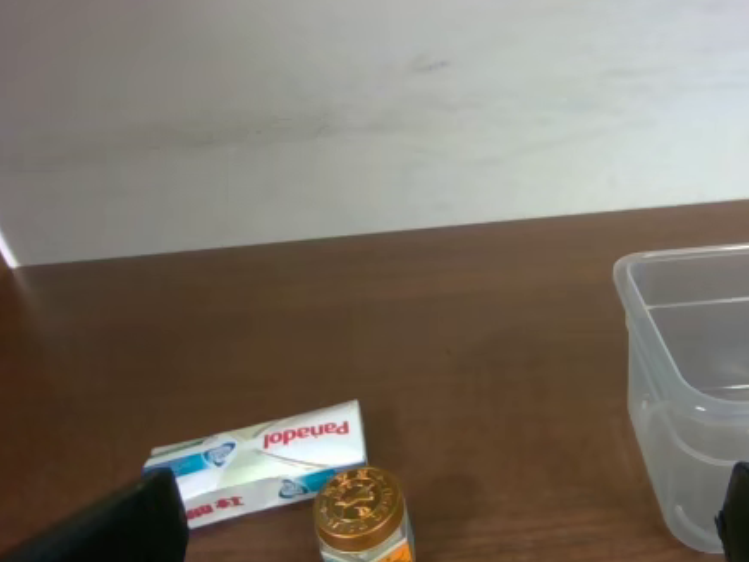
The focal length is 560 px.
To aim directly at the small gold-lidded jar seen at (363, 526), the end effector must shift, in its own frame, down.
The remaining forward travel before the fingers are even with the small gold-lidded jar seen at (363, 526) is 0.097 m.
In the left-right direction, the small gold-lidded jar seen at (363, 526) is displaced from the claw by 0.040 m left.
